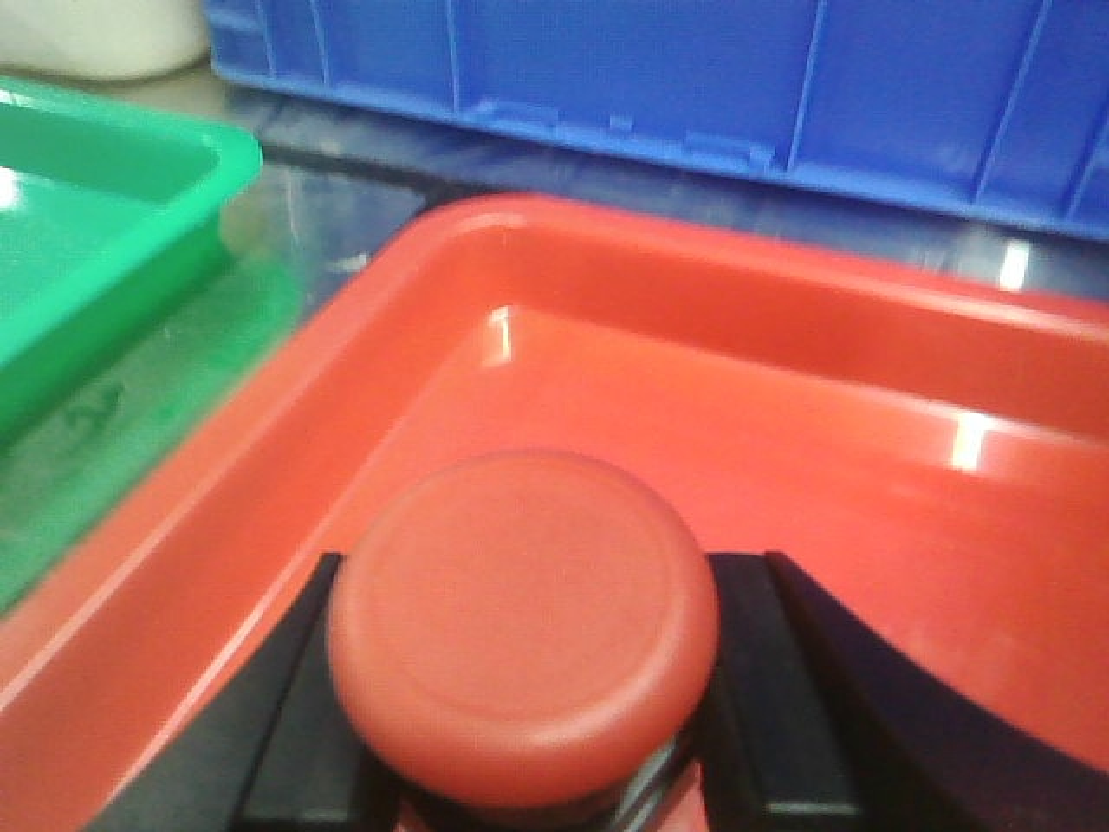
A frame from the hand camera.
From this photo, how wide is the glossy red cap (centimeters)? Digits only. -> 3.6
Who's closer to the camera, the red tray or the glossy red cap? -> glossy red cap
